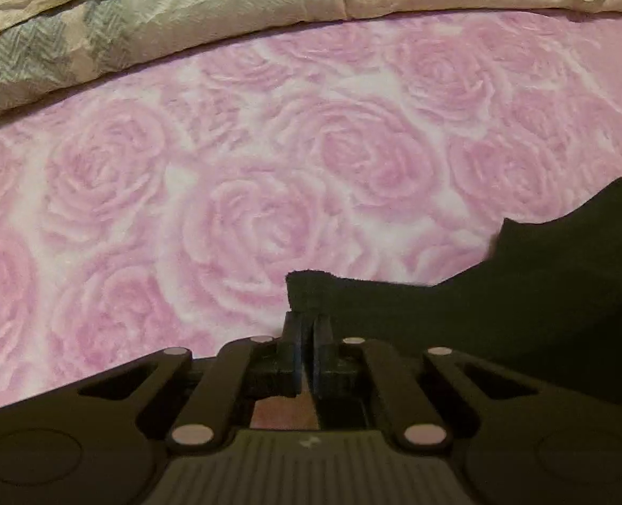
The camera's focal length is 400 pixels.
Input: Which is further into the scene, pixel [151, 182] or pixel [198, 22]?
Output: Pixel [198, 22]
Input: Can you tell how far pixel [21, 168] is from the camera? A rough figure will do.
Output: ~12 inches
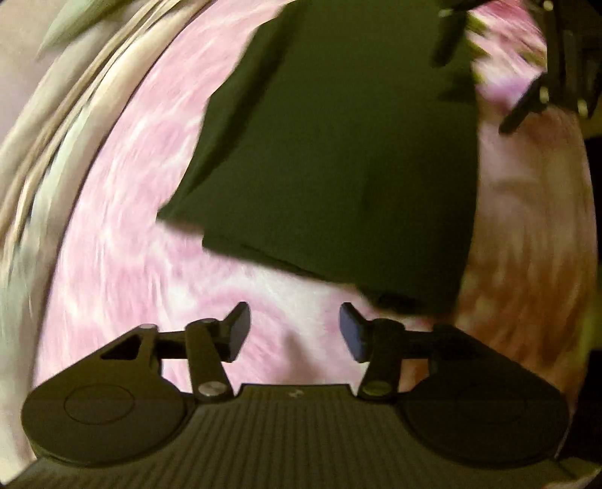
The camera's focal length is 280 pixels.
Input: Which is further into the scene, pixel [405, 450] or pixel [226, 276]?
Output: Pixel [226, 276]
Input: Can you tell how far pixel [296, 334] is from the camera? A rough figure will do.
Output: ~8 inches
